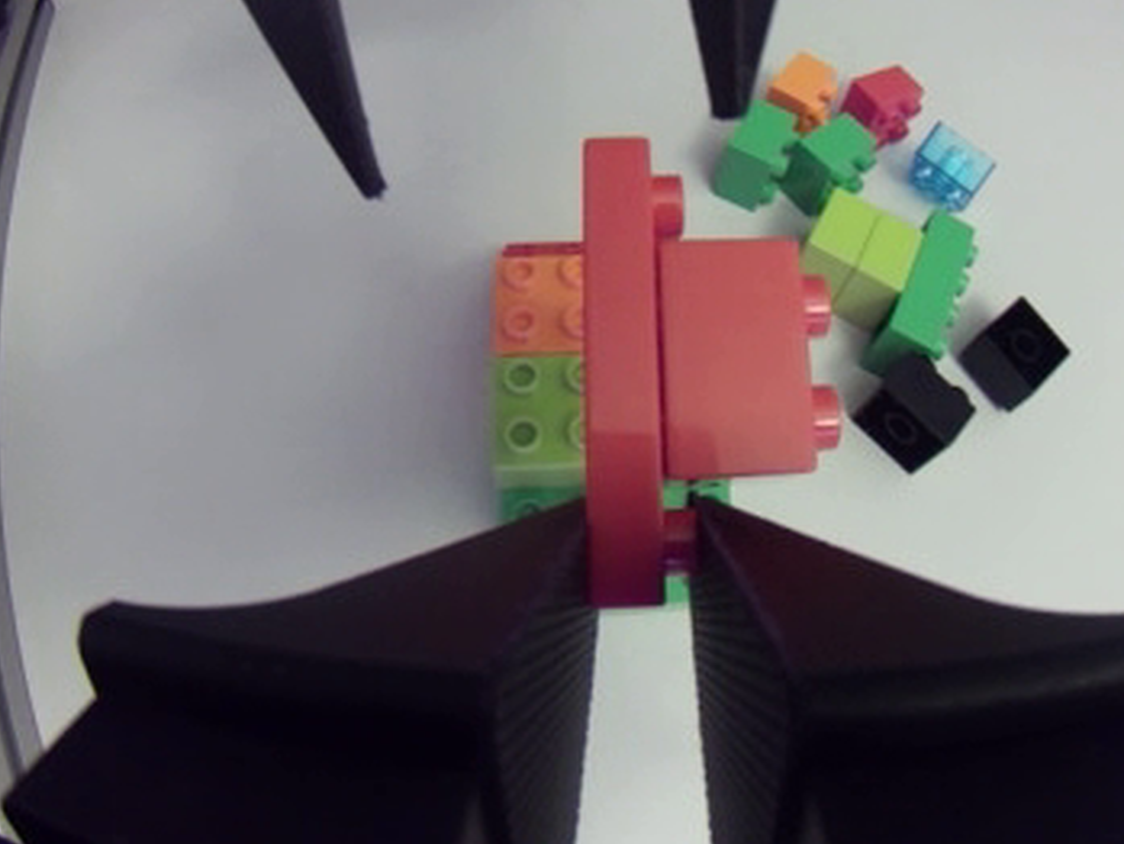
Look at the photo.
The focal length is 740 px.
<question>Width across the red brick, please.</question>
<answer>That'd be about 23 millimeters.</answer>
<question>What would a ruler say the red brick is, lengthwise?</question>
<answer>Somewhere around 38 millimeters.</answer>
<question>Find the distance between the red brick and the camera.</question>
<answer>It's 116 millimeters away.</answer>
